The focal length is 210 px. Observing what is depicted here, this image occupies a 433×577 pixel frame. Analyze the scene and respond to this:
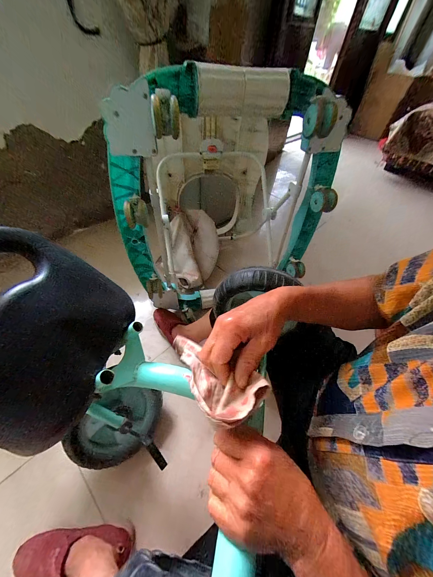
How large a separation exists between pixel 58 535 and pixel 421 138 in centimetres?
279.5

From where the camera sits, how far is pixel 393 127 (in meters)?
1.701

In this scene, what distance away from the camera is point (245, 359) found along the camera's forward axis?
23.4 cm

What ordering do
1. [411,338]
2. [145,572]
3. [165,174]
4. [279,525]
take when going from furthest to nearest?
[165,174] → [411,338] → [279,525] → [145,572]

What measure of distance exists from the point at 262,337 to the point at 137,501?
2.031 ft

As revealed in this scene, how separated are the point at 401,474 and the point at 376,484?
2.9 cm

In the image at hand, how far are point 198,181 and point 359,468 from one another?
0.892 m

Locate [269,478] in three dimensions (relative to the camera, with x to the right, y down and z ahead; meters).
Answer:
(0.049, 0.177, 0.195)

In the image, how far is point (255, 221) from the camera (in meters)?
1.054

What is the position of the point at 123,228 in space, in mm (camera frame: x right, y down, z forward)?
(-251, -162, 565)

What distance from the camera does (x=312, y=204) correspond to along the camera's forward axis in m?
0.586

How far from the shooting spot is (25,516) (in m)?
0.500

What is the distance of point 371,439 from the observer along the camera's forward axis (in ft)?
0.672

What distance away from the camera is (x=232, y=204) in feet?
3.111

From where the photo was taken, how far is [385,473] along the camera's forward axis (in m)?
0.189

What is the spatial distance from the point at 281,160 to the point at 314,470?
2.350 m

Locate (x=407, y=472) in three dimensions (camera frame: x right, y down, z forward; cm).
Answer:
(15.8, 15.2, 17.3)

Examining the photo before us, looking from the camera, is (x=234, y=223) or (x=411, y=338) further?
(x=234, y=223)

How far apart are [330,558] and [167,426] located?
21.75 inches

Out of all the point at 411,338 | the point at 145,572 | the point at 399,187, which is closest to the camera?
the point at 145,572

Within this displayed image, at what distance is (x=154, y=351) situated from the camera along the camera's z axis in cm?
76.5

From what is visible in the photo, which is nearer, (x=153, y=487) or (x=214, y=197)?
(x=153, y=487)
